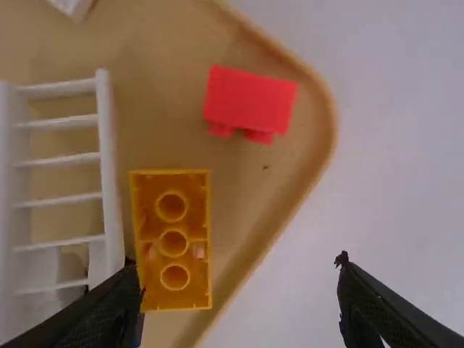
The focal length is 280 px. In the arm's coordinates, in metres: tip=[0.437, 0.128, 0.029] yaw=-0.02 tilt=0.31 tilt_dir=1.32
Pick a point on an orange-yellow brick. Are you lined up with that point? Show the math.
Orange-yellow brick: pixel (173, 239)
Going straight down, the gripper lands at: (231, 228)
Error right in the image ~ -0.026 m
Error up in the image ~ 0.002 m
Image right, in the arm's axes = (cos(yaw), sin(yaw)) = (cos(-0.02), sin(-0.02)) = (1.000, -0.020)
Image up, in the arm's axes = (-sin(yaw), cos(yaw)) = (0.020, 1.000)
Move = error right * image right + error up * image up = -0.026 * (1.000, -0.020) + 0.002 * (0.020, 1.000) = (-0.026, 0.003) m
Target = tip + move = (0.437, 0.128) + (-0.026, 0.003) = (0.411, 0.131) m
Length of the move = sqrt((-0.026)**2 + 0.003**2) = 0.026 m
Lined up (within 0.02 m)? 0.026 >= 0.02, so no
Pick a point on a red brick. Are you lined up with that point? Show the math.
Red brick: pixel (251, 101)
Going straight down, the gripper lands at: (231, 228)
Error right in the image ~ 0.006 m
Error up in the image ~ 0.060 m
Image right, in the arm's axes = (cos(yaw), sin(yaw)) = (cos(-0.02), sin(-0.02)) = (1.000, -0.020)
Image up, in the arm's axes = (-sin(yaw), cos(yaw)) = (0.020, 1.000)
Move = error right * image right + error up * image up = 0.006 * (1.000, -0.020) + 0.060 * (0.020, 1.000) = (0.007, 0.060) m
Target = tip + move = (0.437, 0.128) + (0.007, 0.060) = (0.444, 0.188) m
Length of the move = sqrt(0.007**2 + 0.060**2) = 0.060 m
Lined up (within 0.02 m)? 0.060 >= 0.02, so no
